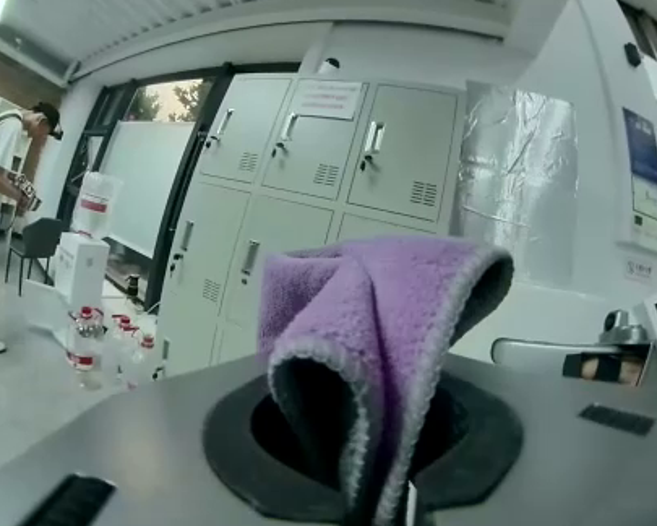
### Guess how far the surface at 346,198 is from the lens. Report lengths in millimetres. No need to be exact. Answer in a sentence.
The distance from the camera to the surface at 346,198 comes out to 680 millimetres.

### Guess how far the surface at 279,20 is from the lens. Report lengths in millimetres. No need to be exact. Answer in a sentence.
The distance from the camera to the surface at 279,20 comes out to 1210 millimetres.

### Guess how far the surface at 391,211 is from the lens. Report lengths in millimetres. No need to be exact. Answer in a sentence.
The distance from the camera to the surface at 391,211 comes out to 646 millimetres.

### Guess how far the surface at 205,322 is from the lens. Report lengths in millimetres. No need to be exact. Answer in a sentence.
The distance from the camera to the surface at 205,322 comes out to 801 millimetres.

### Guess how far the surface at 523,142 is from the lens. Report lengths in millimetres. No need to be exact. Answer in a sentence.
The distance from the camera to the surface at 523,142 comes out to 597 millimetres.

